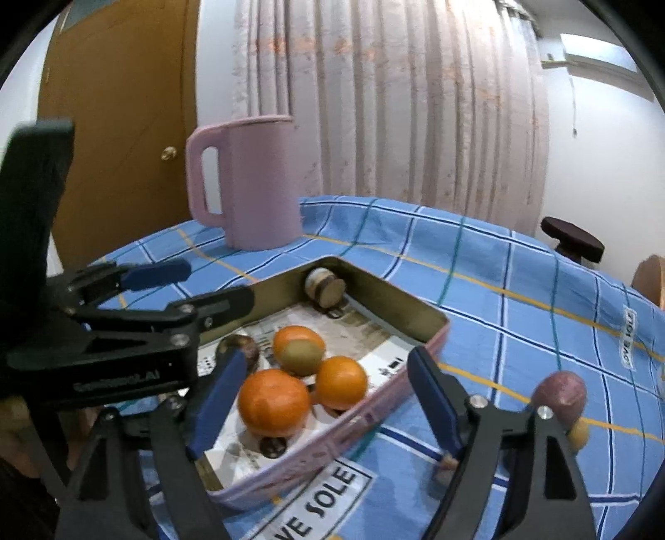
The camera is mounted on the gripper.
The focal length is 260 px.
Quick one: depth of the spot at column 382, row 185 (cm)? 118.1 cm
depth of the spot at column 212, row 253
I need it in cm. 39.3 cm
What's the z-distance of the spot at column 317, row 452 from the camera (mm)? 110 mm
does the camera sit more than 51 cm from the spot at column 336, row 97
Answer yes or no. yes
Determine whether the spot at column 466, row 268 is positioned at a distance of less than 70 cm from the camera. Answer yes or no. yes
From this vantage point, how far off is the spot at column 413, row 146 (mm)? 1076 mm
